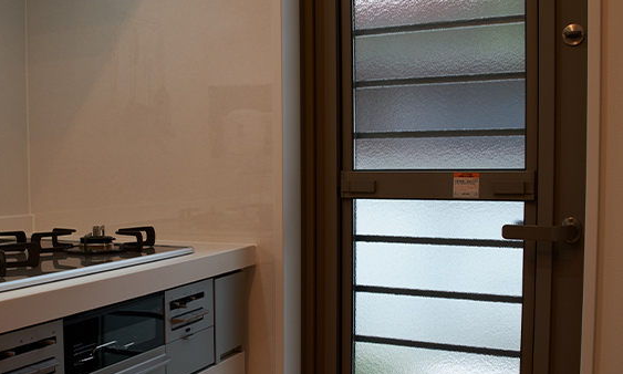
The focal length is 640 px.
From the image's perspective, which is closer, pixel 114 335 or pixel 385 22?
pixel 114 335

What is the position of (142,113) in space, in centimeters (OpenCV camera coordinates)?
(-47, -20, 173)

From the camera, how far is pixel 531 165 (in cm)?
154

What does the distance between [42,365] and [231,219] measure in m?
0.75

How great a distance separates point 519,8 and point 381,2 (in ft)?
1.07

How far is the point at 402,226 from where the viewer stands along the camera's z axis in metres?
1.66

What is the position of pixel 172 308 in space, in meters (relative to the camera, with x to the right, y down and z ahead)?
(-0.29, 0.25, 1.29)

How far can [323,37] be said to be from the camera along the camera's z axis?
1700 mm

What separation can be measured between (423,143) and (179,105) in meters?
0.64

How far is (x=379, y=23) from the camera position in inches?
65.8

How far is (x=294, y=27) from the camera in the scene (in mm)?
1676

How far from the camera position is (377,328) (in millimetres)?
1694

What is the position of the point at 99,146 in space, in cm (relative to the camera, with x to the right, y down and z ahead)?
(-61, -12, 178)

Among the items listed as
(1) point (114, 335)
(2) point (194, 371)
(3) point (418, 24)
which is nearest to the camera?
(1) point (114, 335)

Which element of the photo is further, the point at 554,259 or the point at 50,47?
the point at 50,47

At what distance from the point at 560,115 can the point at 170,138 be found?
3.11ft

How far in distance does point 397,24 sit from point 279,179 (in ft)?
1.61

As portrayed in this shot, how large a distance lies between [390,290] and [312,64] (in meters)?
0.62

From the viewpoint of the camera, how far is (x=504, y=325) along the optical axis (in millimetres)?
1581

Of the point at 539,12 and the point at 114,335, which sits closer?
the point at 114,335

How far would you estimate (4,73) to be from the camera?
1.79 meters

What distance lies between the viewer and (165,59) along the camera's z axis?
171cm

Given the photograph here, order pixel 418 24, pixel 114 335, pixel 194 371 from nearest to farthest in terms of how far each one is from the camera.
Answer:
pixel 114 335
pixel 194 371
pixel 418 24
